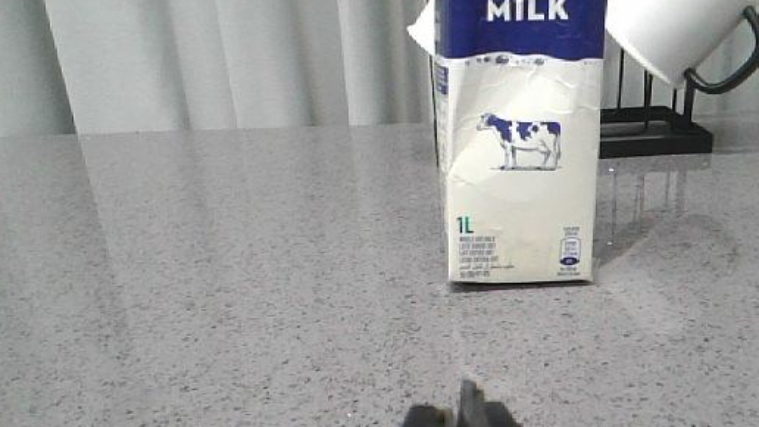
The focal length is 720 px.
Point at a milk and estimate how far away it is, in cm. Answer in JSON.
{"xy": [519, 25], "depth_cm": 31.3}
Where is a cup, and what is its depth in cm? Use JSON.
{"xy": [674, 11], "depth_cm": 51.4}
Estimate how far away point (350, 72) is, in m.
0.74
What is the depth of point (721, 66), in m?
0.73
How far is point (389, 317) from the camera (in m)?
0.34
